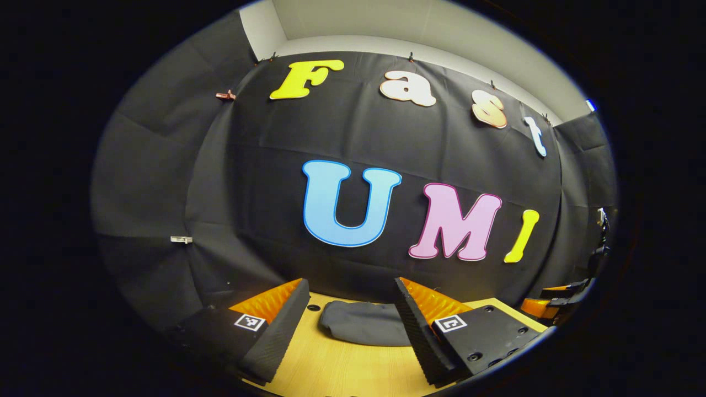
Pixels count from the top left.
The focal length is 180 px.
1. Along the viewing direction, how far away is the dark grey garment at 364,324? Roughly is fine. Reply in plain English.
Roughly 48 centimetres.
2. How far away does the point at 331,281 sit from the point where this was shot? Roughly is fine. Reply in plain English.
About 64 centimetres.
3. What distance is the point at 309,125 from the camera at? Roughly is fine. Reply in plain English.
59 centimetres or so.
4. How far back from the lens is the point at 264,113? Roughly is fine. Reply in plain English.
Somewhere near 59 centimetres.
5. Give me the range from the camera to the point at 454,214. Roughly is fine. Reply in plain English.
Close to 53 centimetres.
